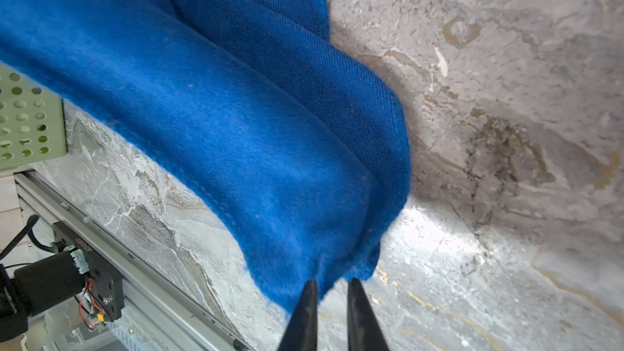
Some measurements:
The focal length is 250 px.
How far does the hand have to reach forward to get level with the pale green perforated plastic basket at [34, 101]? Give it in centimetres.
Approx. 24 centimetres
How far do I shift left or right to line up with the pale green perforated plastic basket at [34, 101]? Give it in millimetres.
Left: 354 millimetres
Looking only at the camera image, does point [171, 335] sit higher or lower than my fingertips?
Lower
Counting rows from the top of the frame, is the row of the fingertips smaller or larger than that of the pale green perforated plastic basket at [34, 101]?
Larger
